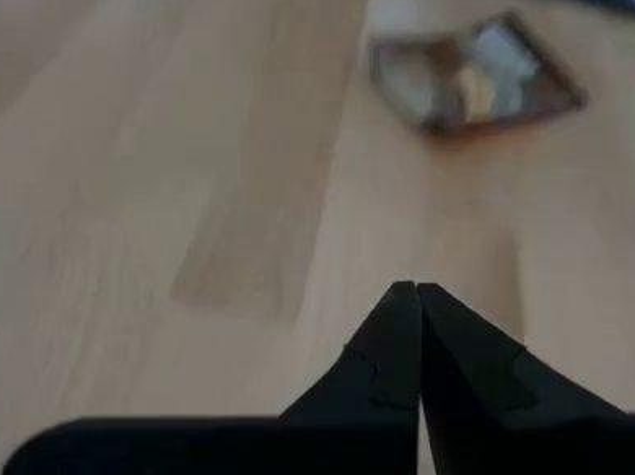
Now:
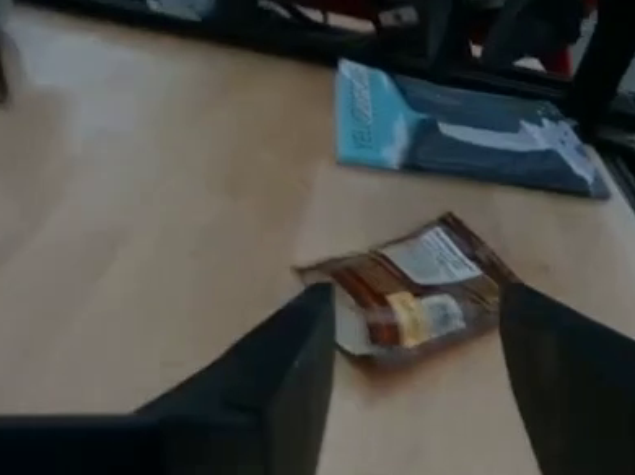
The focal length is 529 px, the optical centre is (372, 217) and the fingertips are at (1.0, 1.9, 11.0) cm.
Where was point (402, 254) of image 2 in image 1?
[466, 43]
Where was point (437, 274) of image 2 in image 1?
[497, 66]
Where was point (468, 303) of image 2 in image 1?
[526, 92]
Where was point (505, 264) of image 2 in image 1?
[560, 67]
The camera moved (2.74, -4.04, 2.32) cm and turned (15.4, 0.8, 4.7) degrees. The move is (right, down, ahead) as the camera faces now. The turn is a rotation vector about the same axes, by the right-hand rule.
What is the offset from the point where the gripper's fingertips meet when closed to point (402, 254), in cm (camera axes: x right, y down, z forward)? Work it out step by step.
In image 1: (466, 43)
Lens distortion: small
Corrected for the turn = (466, 43) rotated by (-15.4, -0.8, -4.7) degrees = (446, 185)
Shift in y = 185 − 254 = -69 px
Pixels from centre = 185 − 217 = -32 px
Depth = (focal length × move down − pixels from centre × move ahead) ÷ shift = (529 × (-4.04) − (-32) × 2.32) ÷ (-69) = (-2137.16 − (-74.24)) ÷ (-69) = -2062.92 ÷ (-69) = 29.9 cm
Right of the camera = (x − centre x) × depth ÷ focal length = (402 − 372) × 29.9 ÷ 529 = 1.7 cm
Down from the camera = (y − centre y) × depth ÷ focal length = (254 − 217) × 29.9 ÷ 529 = 2.1 cm
From the fingertips = (right, down, depth) − fingertips = (1.7, 2.1, 29.9) − (1.0, 1.9, 11.0) = (0.7, 0.2, 18.9) cm
Is that point where the fingertips would close? no
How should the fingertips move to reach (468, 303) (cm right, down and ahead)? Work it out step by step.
In image 1: (526, 92)
Lens distortion: small
Corrected for the turn = (526, 92) rotated by (-15.4, -0.8, -4.7) degrees = (509, 225)
Shift in y = 225 − 303 = -78 px
Pixels from centre = 225 − 217 = 8 px
Depth = (focal length × move down − pixels from centre × move ahead) ÷ shift = (529 × (-4.04) − 8 × 2.32) ÷ (-78) = (-2137.16 − 18.56) ÷ (-78) = -2155.72 ÷ (-78) = 27.6 cm
Right of the camera = (x − centre x) × depth ÷ focal length = (468 − 372) × 27.6 ÷ 529 = 5.0 cm
Down from the camera = (y − centre y) × depth ÷ focal length = (303 − 217) × 27.6 ÷ 529 = 4.5 cm
From the fingertips = (right, down, depth) − fingertips = (5.0, 4.5, 27.6) − (1.0, 1.9, 11.0) = (4.0, 2.6, 16.6) cm
Is that point where the fingertips would close? no
